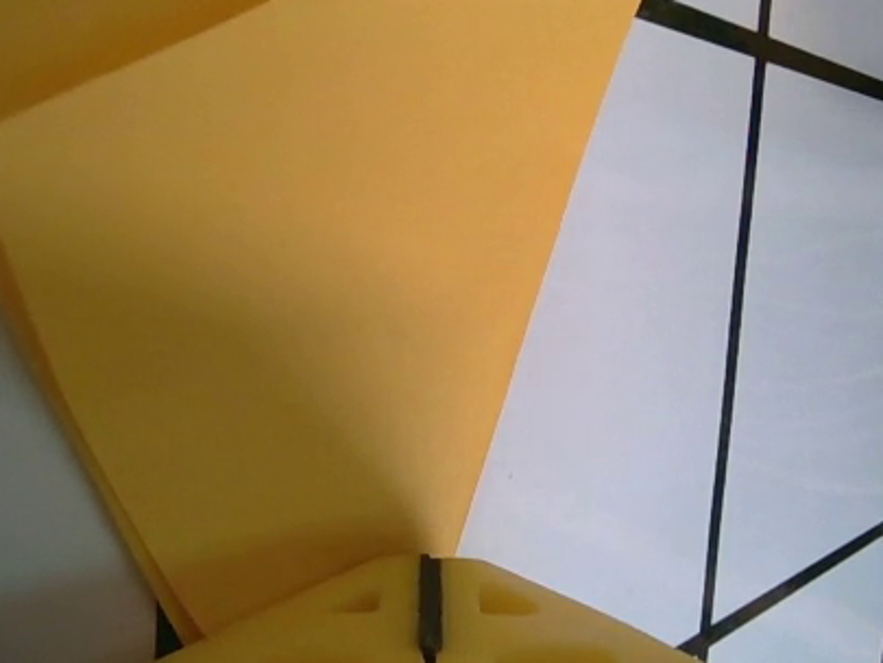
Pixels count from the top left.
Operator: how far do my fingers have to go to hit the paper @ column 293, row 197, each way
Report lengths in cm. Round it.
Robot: left: 1 / up: 4 / forward: 1
